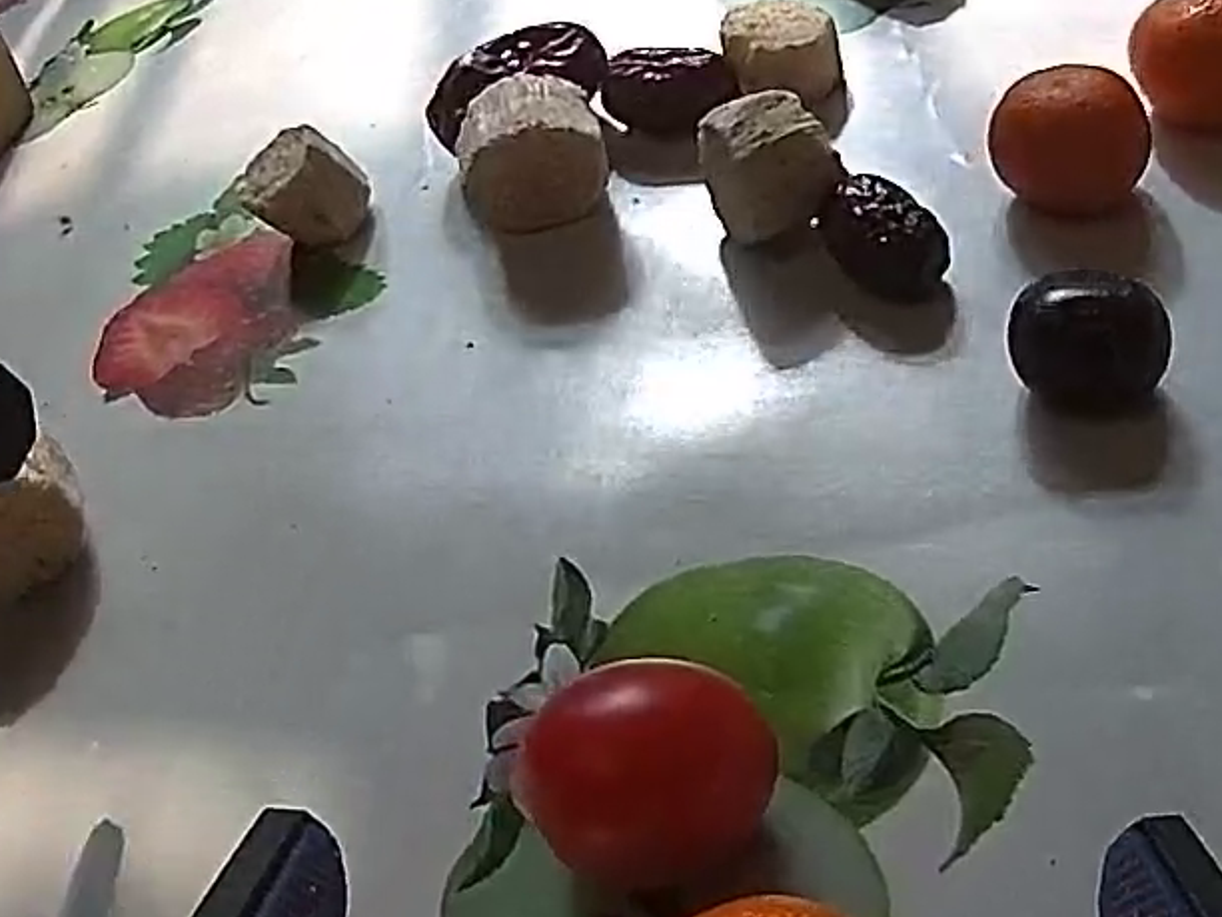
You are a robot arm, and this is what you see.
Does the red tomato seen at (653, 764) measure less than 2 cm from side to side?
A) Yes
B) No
B
